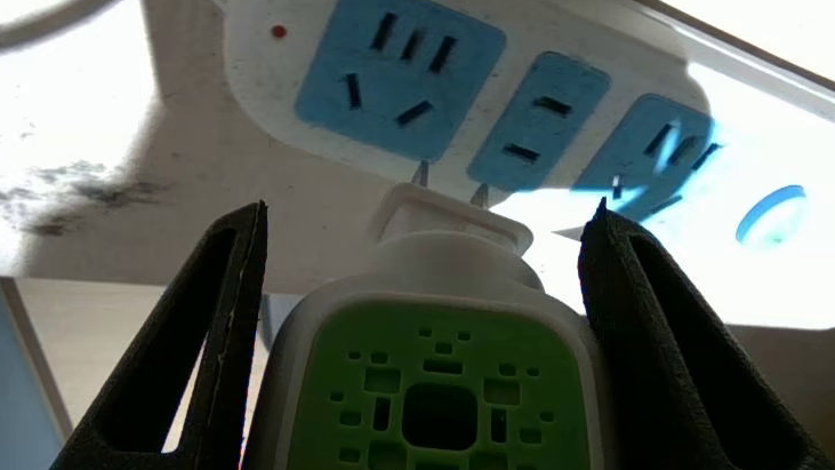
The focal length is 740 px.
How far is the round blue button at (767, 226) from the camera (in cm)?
17.6
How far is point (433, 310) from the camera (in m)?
0.093
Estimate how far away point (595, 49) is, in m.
0.156
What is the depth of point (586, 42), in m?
0.155
